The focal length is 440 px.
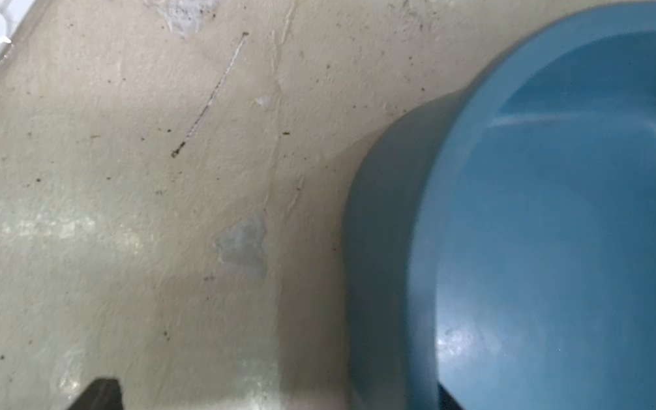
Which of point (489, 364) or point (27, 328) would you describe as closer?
point (27, 328)

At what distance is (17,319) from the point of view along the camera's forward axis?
114mm

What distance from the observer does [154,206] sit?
0.399ft

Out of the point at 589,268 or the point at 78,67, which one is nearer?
the point at 78,67

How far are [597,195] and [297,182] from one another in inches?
4.01

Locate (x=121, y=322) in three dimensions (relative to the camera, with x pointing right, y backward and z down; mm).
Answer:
(-59, -122, 31)

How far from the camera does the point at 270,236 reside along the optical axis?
13.2 centimetres

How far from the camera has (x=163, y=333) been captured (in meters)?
0.126

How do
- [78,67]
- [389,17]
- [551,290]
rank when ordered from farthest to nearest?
[551,290] → [389,17] → [78,67]

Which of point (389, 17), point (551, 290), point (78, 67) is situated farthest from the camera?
point (551, 290)

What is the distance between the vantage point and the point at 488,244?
149mm

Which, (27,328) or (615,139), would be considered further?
(615,139)

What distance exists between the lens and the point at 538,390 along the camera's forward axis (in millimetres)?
159

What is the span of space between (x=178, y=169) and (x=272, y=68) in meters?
0.040

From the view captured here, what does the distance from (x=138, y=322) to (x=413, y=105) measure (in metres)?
0.103

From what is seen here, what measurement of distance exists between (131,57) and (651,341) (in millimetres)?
191

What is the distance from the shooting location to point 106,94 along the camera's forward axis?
115 millimetres

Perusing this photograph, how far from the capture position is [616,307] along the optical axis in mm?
164

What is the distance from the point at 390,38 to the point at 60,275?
0.385ft

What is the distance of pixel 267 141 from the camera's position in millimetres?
129

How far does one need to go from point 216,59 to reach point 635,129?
14.2cm

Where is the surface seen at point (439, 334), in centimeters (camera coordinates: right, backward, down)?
(3.4, -14.8, 3.7)

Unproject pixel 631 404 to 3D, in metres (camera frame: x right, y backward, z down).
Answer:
(0.100, -0.169, 0.061)
